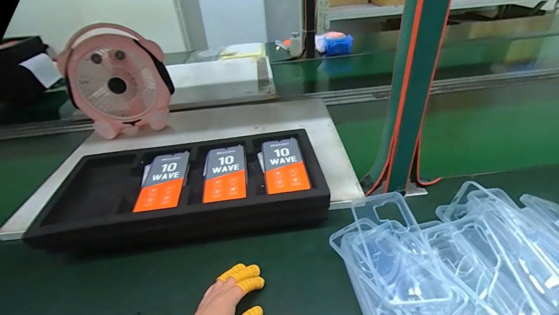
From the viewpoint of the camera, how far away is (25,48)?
100.6 cm

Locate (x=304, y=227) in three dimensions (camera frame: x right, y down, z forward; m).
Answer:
(0.045, 0.125, 0.515)

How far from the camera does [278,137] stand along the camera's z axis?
0.63 m

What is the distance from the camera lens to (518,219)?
16.19 inches

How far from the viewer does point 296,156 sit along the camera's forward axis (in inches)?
22.64

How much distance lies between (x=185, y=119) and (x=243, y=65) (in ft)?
1.62

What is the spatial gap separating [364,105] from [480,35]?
207.5cm

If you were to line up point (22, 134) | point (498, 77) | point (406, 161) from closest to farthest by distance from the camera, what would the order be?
point (406, 161)
point (22, 134)
point (498, 77)

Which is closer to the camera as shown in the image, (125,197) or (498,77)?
(125,197)

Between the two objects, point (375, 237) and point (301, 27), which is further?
point (301, 27)

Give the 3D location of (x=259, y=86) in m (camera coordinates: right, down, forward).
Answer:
(-0.072, -0.260, 1.059)

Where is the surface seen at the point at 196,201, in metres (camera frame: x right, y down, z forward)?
(-0.141, 0.075, 0.492)

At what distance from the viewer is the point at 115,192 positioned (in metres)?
0.54

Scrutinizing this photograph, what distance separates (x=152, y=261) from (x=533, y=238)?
56.7 cm

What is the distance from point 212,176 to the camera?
55.3 centimetres

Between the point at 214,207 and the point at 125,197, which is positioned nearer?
the point at 214,207

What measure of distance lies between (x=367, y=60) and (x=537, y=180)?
925mm

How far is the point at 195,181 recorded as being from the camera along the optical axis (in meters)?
0.55

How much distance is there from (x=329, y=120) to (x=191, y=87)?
0.56 metres

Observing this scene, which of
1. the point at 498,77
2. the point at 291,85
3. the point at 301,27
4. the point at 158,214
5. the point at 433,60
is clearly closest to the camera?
the point at 433,60

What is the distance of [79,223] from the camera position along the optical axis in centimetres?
45.2

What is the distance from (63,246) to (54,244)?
1.8 centimetres

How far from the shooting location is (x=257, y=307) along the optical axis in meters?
0.40
